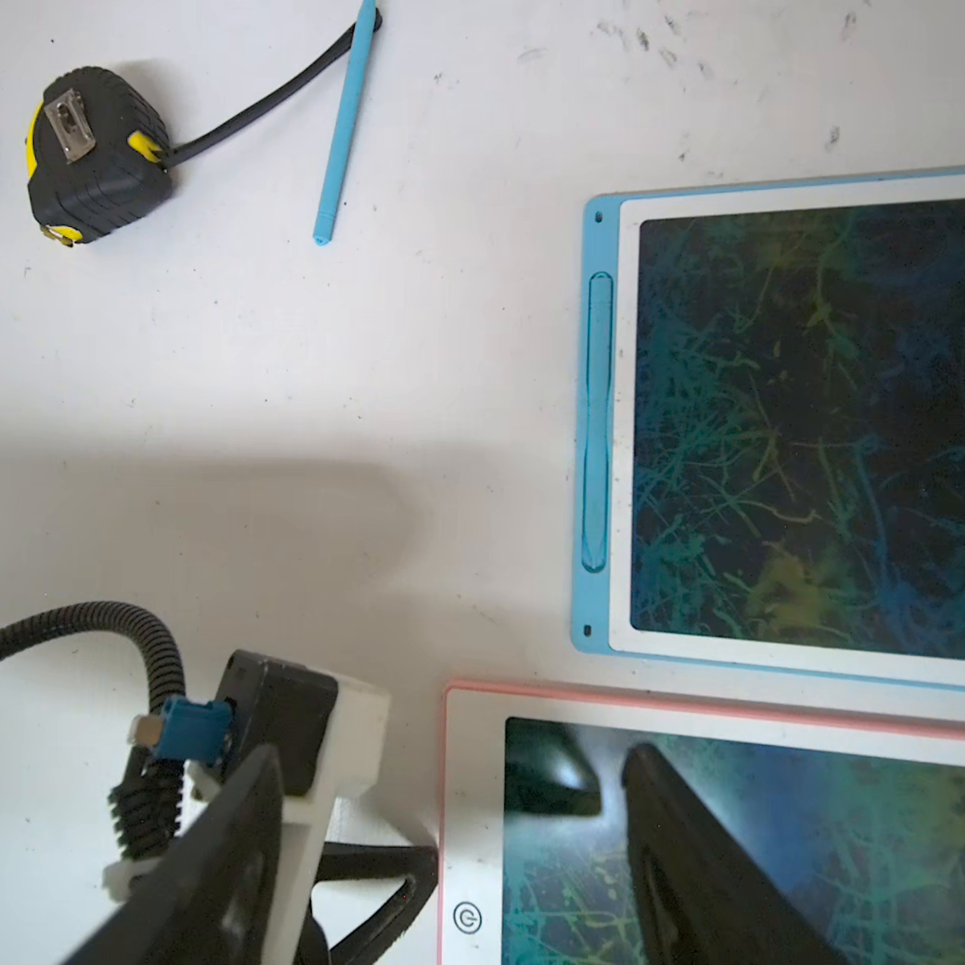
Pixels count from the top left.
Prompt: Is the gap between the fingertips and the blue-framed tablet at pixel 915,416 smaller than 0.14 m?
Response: No.

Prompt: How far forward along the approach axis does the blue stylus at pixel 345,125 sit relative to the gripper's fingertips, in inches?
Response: About 10.1 in, forward only.

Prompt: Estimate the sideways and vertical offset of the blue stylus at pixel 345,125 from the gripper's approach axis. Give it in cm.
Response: To line the gripper up with the blue stylus at pixel 345,125 in its own frame, it should move 4.9 cm left and 11.4 cm up.

